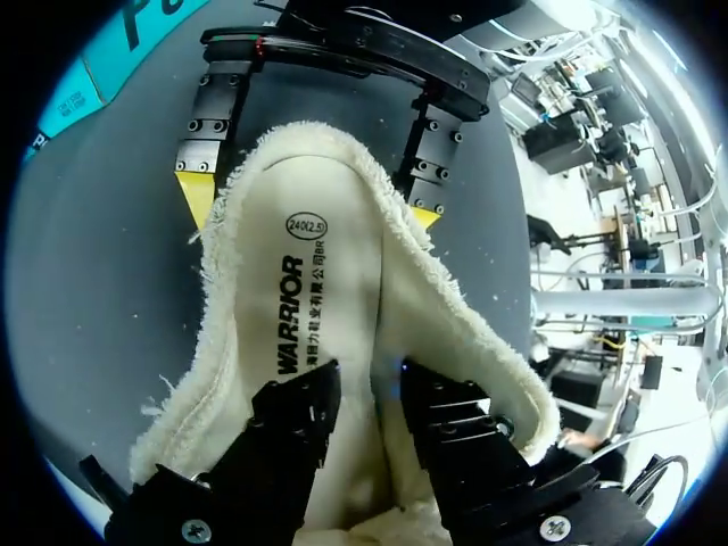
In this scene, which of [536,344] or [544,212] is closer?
[536,344]

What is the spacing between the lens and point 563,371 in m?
1.434

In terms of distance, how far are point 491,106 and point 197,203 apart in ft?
1.077

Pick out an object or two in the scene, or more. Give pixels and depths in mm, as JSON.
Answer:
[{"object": "insole", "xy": [329, 261], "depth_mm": 107}]

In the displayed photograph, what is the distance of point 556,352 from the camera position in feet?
2.693

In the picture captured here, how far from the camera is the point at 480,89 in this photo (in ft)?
0.253

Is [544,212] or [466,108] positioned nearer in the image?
[466,108]

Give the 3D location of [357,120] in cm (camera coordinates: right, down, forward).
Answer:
(-0.9, -10.9, 13.9)

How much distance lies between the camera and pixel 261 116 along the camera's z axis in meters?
0.112

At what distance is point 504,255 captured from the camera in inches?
7.56

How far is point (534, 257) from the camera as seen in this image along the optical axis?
0.918 m

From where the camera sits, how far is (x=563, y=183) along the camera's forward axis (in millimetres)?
2006

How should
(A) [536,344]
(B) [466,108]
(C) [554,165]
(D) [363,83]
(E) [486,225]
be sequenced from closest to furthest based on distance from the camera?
(B) [466,108] < (D) [363,83] < (E) [486,225] < (A) [536,344] < (C) [554,165]

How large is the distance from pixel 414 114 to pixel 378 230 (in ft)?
0.421

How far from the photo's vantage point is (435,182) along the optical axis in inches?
4.08

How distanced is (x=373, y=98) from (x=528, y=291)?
0.752 ft

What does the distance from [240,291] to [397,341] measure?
2.86 inches

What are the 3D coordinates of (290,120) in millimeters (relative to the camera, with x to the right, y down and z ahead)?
(-49, -99, 120)
